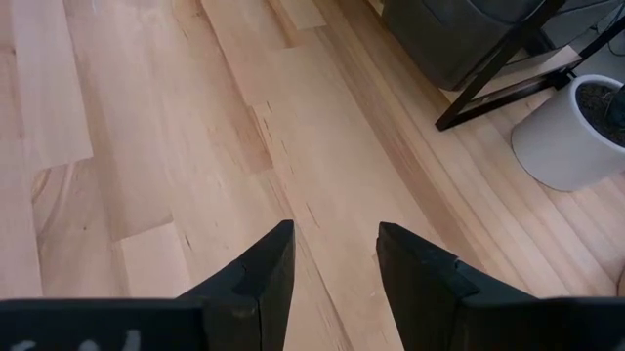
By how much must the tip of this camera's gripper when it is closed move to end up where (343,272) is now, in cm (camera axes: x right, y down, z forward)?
(1.5, 5.8, 14.6)

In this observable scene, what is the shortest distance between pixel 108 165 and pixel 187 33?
173 millimetres

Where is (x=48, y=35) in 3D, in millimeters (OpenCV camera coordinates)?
(-264, -143, 315)

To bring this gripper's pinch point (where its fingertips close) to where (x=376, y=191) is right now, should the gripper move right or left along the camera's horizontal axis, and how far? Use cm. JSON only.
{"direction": "right", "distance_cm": 5.0}

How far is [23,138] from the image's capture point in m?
0.26

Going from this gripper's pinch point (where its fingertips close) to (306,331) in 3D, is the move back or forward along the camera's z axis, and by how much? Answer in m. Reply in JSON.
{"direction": "forward", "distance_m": 0.122}

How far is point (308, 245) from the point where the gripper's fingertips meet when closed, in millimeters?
157

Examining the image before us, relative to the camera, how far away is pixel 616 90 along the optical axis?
29.0 centimetres

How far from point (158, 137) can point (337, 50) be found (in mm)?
223

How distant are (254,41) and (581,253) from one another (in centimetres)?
39.9

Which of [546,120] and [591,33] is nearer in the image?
[546,120]

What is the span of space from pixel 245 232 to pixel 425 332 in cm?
20.0

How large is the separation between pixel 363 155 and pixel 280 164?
82mm

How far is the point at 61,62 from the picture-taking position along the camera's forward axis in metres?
0.30

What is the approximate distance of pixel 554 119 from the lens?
29.9 centimetres

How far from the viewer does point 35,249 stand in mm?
226

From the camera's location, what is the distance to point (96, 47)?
31.8 centimetres

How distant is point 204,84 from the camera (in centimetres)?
31.9

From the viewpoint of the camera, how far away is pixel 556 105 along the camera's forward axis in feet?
0.98

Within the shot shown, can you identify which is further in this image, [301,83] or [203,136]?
[301,83]

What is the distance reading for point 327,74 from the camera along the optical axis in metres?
0.35

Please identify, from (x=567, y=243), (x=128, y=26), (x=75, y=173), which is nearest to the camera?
(x=75, y=173)

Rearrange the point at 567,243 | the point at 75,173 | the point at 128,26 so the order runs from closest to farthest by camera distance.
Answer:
1. the point at 75,173
2. the point at 567,243
3. the point at 128,26

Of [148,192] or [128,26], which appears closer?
[148,192]

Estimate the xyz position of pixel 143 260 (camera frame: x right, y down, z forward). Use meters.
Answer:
(-0.125, 0.062, 0.234)

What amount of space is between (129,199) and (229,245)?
0.09 meters

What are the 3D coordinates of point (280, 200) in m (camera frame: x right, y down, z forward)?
(-0.026, 0.020, 0.275)
